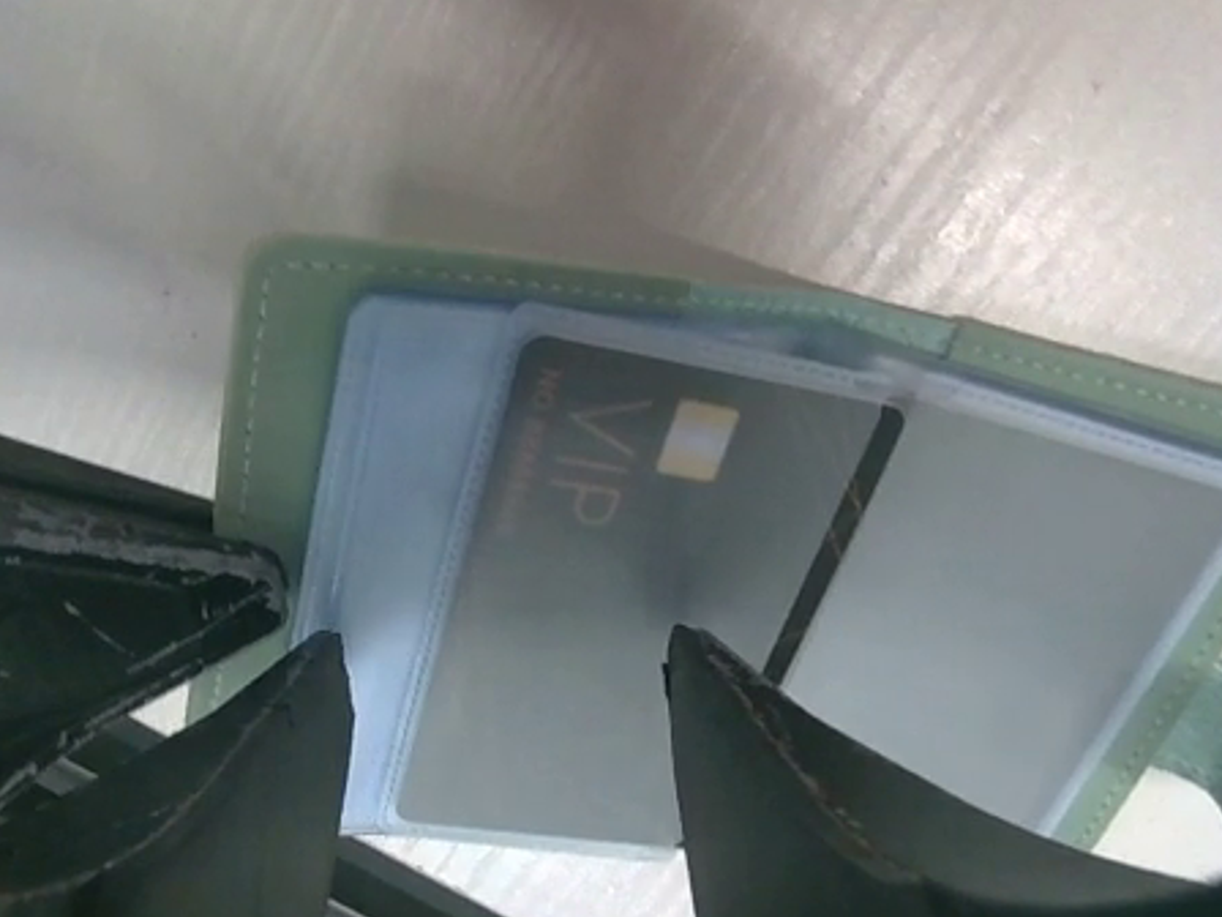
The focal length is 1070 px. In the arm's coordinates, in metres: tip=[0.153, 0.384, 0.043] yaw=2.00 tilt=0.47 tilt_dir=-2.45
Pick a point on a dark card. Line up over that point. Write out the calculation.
Dark card: at (664, 495)
Spot straight below the gripper: (521, 607)
Error right in the image ≈ 0.020 m
Error up in the image ≈ 0.018 m
Image right, in the arm's axes = (cos(yaw), sin(yaw)) = (cos(2.00), sin(2.00)) = (-0.416, 0.909)
Image up, in the arm's axes = (-sin(yaw), cos(yaw)) = (-0.909, -0.416)
Move = error right × image right + error up × image up = 0.020 × (-0.416, 0.909) + 0.018 × (-0.909, -0.416) = (-0.025, 0.011) m
Goal = tip + move = (0.153, 0.384) + (-0.025, 0.011) = (0.128, 0.395) m
Distance to move = √((-0.025)² + 0.011²) = 0.027 m
Lined up before the move (within 0.02 m)? 0.027 ≥ 0.02, so no
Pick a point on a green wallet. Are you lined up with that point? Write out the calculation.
Green wallet: at (1204, 721)
Spot straight below the gripper: (521, 607)
Error right in the image ≈ 0.113 m
Error up in the image ≈ -0.027 m
Image right, in the arm's axes = (cos(yaw), sin(yaw)) = (cos(2.00), sin(2.00)) = (-0.416, 0.909)
Image up, in the arm's axes = (-sin(yaw), cos(yaw)) = (-0.909, -0.416)
Move = error right × image right + error up × image up = 0.113 × (-0.416, 0.909) + (-0.027) × (-0.909, -0.416) = (-0.022, 0.114) m
Goal = tip + move = (0.153, 0.384) + (-0.022, 0.114) = (0.131, 0.498) m
Distance to move = √((-0.022)² + 0.114²) = 0.116 m
Lined up (within 0.02 m)? 0.116 ≥ 0.02, so no
